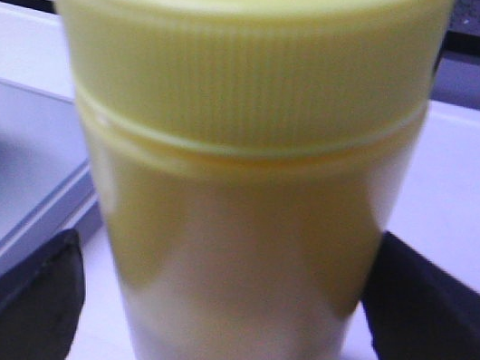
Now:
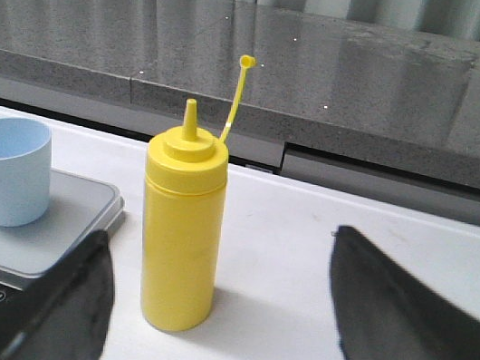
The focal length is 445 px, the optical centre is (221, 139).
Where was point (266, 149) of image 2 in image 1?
hidden
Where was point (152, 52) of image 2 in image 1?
out of view
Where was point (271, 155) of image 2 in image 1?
hidden
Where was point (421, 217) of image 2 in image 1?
out of view
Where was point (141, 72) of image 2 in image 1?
out of view
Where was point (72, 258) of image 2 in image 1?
on the gripper
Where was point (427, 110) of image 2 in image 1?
out of view
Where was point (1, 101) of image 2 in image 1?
out of view
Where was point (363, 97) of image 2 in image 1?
out of view
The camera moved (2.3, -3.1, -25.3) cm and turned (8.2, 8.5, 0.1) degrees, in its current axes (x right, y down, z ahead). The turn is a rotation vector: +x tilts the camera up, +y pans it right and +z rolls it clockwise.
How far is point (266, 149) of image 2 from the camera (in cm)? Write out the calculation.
In image 1: hidden, so can't triangulate
Depth by eye ≈ 61.1 cm
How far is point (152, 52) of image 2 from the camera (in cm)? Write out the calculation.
In image 1: out of view, so can't triangulate
Depth by eye ≈ 71.9 cm
